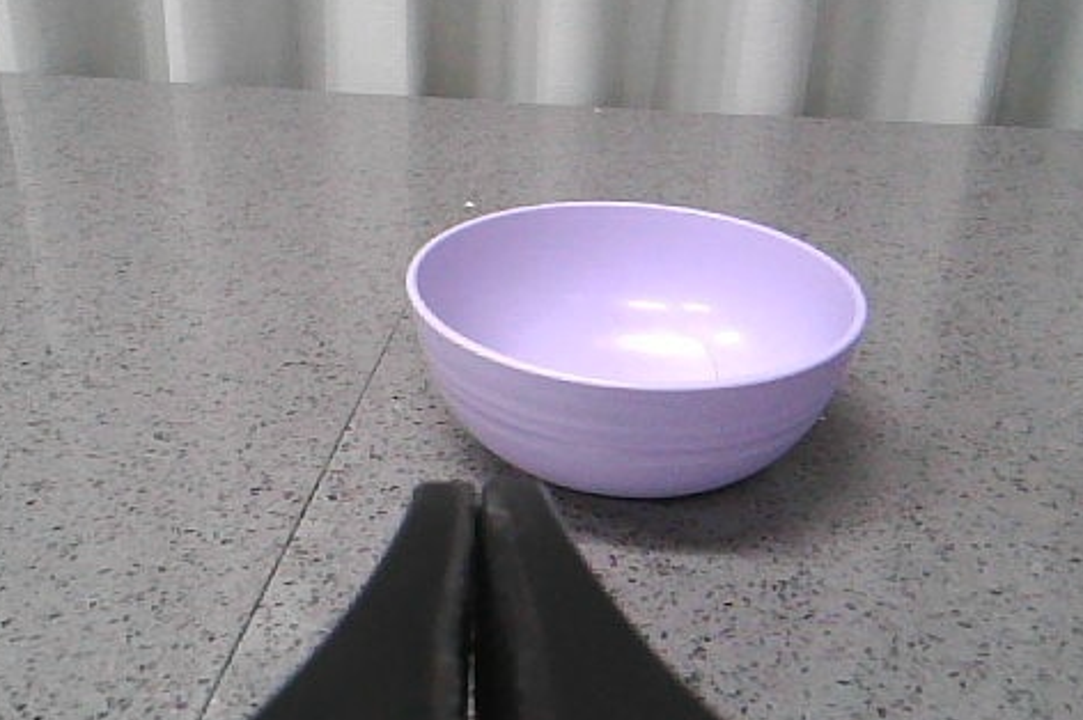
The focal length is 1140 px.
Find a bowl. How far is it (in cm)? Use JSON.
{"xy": [632, 349], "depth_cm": 38.7}
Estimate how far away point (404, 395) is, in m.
0.389
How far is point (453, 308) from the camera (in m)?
0.362
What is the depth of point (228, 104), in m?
0.736
